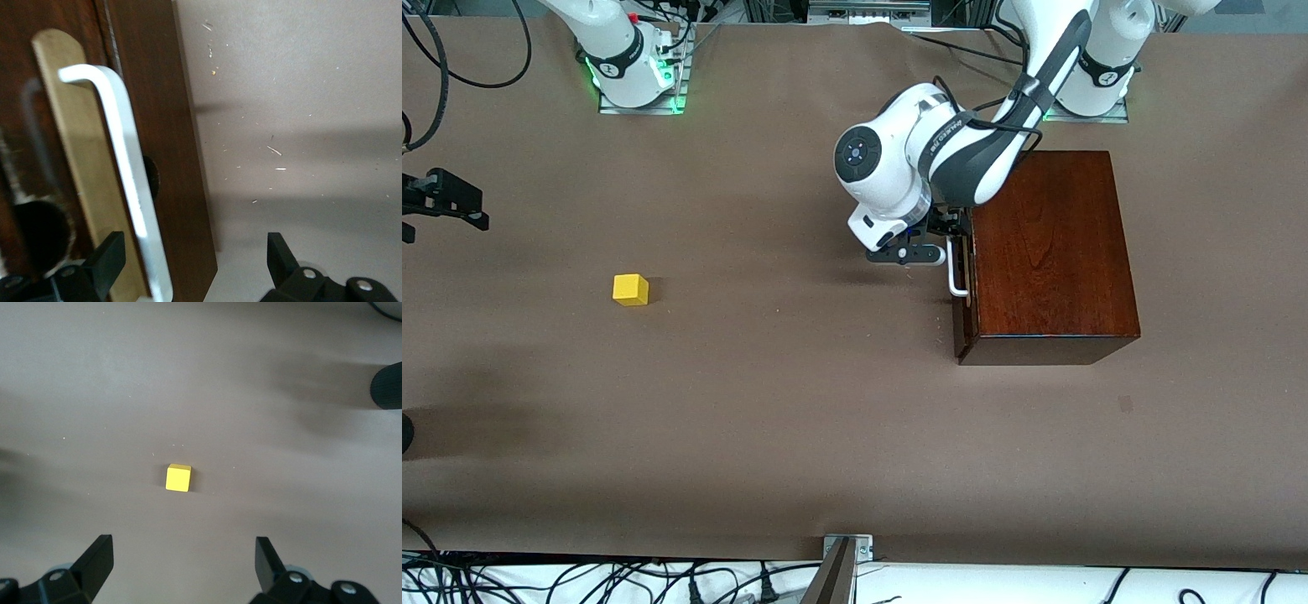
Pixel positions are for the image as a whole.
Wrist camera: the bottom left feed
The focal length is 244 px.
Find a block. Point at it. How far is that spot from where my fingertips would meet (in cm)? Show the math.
Where the fingertips would meet: pixel (186, 542), depth ~ 16.4 cm
Block: pixel (177, 477), depth ~ 53.6 cm
Ahead = object depth - fingertip depth = 53.6 - 16.4 = 37.2 cm
Right of the fingertips ~ -4.5 cm
Down from the fingertips ~ -0.9 cm
Straight-line distance = sqrt(ahead**2 + right**2 + down**2) = sqrt(37.2**2 + (-4.5)**2 + (-0.9)**2) = 37.5 cm
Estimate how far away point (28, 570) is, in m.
0.641
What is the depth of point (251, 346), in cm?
52.5
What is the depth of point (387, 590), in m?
0.603
